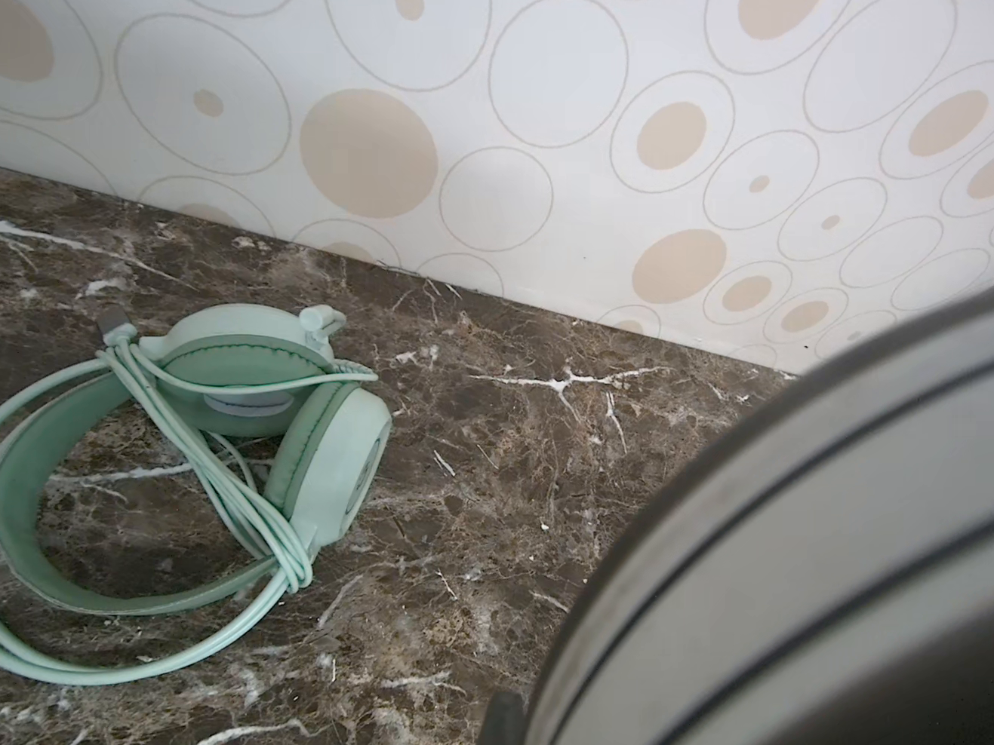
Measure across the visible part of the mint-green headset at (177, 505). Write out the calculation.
Actual size ≈ 17.4 cm
Edge pixels: (58, 372), (269, 608)
Size in the image = √((269 - 58)² + (608 - 372)²) = 317 px
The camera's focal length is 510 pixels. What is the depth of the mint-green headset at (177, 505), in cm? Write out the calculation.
Depth = focal length · actual size / size in the image = 510 · 17.4 / 317 = 28.0 cm
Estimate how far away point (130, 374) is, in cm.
28.0
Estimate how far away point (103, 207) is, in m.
0.384
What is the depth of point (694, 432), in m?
0.609
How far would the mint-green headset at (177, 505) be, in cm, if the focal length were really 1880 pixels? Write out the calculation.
Depth = focal length · actual size / size in the image = 1880 · 17.4 / 317 = 103.2 cm
